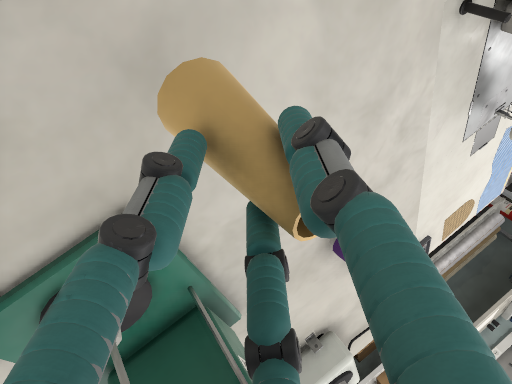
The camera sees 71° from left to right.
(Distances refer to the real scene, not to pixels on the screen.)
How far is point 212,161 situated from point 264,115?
3.5cm

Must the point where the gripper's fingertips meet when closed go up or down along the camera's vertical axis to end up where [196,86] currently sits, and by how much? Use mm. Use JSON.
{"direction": "up", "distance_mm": 47}

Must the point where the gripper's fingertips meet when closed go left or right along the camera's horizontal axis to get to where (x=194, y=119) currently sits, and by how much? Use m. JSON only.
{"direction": "left", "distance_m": 0.029}

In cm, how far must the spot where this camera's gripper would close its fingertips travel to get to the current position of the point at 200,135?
2.8

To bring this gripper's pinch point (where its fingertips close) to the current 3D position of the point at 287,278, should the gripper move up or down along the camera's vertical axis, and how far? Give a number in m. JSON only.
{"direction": "down", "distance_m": 0.047}

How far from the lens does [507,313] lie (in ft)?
10.56

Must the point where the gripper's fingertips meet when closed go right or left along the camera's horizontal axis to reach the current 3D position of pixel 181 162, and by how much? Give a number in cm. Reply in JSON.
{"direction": "left", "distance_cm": 2.5}

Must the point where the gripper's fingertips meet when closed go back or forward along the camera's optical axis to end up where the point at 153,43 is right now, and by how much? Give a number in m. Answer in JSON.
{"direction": "forward", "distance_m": 0.080}

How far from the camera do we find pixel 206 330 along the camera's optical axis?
407mm

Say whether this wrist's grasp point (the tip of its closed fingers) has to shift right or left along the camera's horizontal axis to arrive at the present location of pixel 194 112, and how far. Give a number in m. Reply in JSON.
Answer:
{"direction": "left", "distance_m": 0.029}

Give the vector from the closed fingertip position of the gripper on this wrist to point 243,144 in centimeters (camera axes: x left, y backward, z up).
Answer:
(0.2, 0.2, 1.3)

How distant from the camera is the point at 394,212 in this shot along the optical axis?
0.08 meters

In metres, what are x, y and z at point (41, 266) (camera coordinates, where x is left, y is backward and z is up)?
(0.180, -0.302, -0.062)

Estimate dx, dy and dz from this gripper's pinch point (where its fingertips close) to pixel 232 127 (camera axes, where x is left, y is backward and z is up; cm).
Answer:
(0.8, -0.5, 2.2)

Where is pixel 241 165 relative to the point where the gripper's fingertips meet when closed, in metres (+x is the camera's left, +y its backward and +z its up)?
(0.003, 0.003, 0.003)

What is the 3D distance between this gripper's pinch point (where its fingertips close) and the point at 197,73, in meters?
0.07

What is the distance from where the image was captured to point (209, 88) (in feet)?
0.62

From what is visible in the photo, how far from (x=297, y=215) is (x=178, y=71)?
11.5 centimetres

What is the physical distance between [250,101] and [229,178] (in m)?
0.04

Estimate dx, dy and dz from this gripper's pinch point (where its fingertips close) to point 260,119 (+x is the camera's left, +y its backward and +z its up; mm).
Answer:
(-5, -7, 26)
